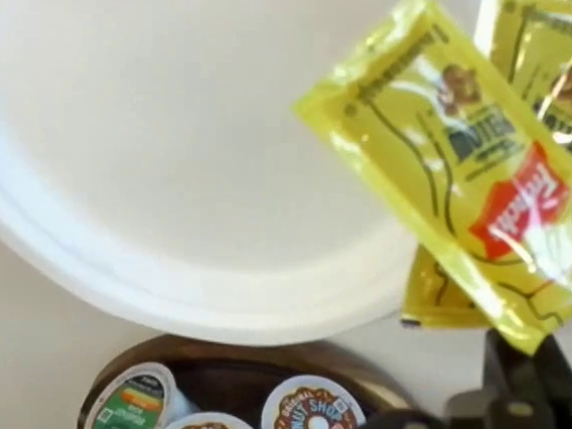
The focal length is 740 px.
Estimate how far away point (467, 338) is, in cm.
35.4
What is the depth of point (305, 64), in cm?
27.1
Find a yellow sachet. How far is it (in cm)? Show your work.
Location: (415, 111)
Edges: (417, 236), (540, 123)
Span in the image = √((540 - 417)² + (236 - 123)²) = 167 px
Actual span ≈ 3.0 cm
Depth = focal length × actual span / span in the image = 740 × 3.0 / 167 = 13.3 cm
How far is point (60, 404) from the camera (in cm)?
42.2
